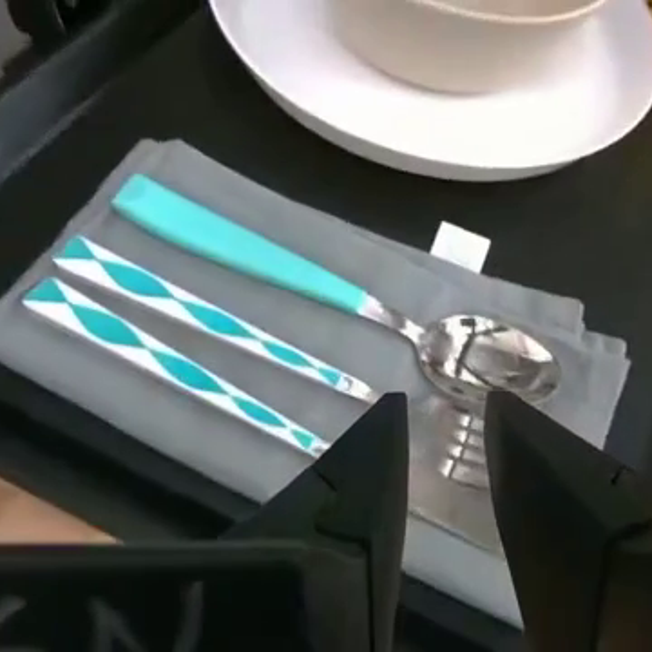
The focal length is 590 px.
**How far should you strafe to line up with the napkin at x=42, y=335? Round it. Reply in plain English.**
For the fingers to line up with the napkin at x=42, y=335, the hand should shift 14 cm to the left.

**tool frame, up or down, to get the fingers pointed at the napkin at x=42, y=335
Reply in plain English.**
For pointing at the napkin at x=42, y=335, the required vertical shift in the tool frame is down.

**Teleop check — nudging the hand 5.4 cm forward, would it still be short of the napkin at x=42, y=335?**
Yes.

